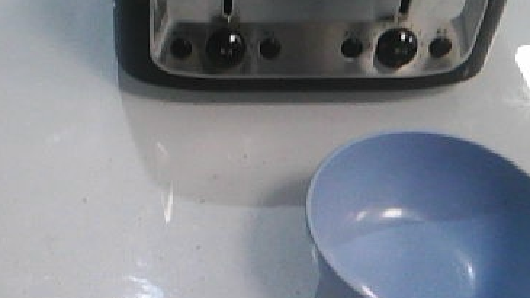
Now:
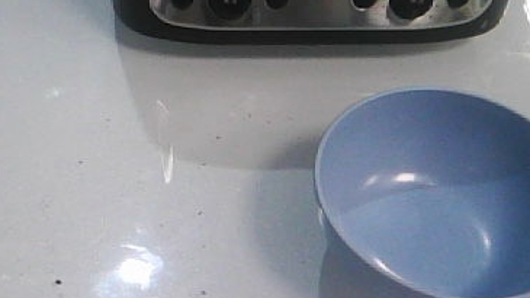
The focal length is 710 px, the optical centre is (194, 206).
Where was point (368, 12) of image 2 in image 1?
[355, 62]
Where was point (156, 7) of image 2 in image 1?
[156, 58]
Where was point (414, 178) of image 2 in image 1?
[401, 213]
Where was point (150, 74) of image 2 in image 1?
[151, 119]
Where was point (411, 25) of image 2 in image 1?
[397, 73]
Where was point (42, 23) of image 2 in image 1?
[50, 73]
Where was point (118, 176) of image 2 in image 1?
[120, 213]
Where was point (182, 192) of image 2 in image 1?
[181, 228]
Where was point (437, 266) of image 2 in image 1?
[425, 297]
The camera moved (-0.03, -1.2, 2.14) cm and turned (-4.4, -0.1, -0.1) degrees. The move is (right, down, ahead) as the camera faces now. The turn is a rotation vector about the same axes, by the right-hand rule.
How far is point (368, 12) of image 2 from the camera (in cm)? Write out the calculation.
Match in image 1: (355, 62)
Lens distortion: small
Corrected for the turn = (355, 62) rotated by (4.4, 0.1, 0.1) degrees = (360, 4)
Shift in x = 360 - 368 = -8 px, too small to triangulate
Depth by eye: about 45.7 cm
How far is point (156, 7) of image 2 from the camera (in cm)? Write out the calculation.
Match in image 1: (156, 58)
Lens distortion: small
Corrected for the turn = (156, 58) rotated by (4.4, 0.1, 0.1) degrees = (157, 0)
Shift in y = 0 - 7 = -7 px, too small to triangulate
Depth by eye: about 45.6 cm
